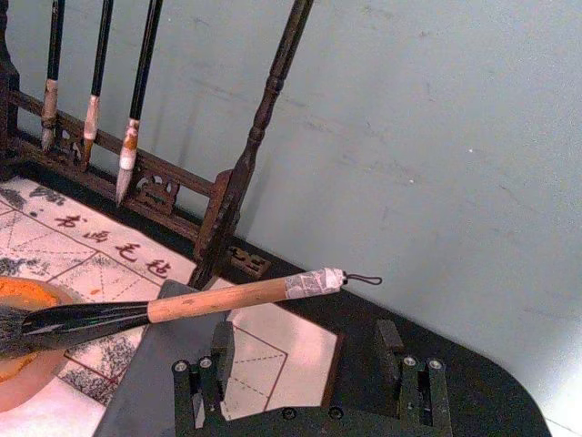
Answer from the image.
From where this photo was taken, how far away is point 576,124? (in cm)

32.7 cm.

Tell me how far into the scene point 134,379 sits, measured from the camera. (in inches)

7.3 in.

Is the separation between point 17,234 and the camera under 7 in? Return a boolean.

False

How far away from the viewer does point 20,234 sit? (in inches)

13.0 in.

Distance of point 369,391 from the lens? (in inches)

12.4 in.

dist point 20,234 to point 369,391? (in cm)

35.0 cm.

